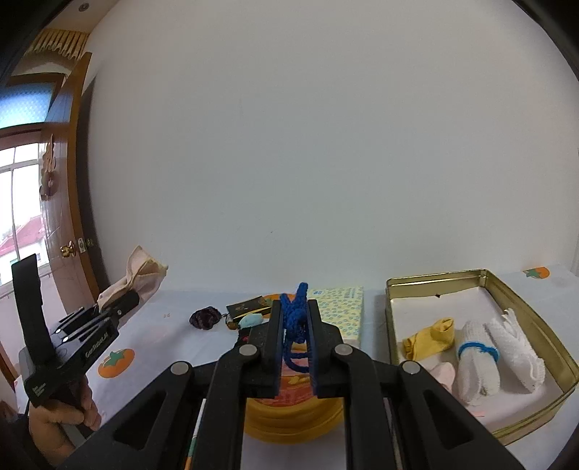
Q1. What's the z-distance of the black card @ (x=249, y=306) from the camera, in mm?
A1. 403 millimeters.

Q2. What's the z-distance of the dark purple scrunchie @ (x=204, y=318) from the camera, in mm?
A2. 360 millimeters.

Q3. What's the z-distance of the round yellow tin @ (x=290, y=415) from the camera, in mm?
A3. 131 millimeters.

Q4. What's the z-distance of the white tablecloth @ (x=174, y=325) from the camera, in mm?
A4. 382 millimeters.

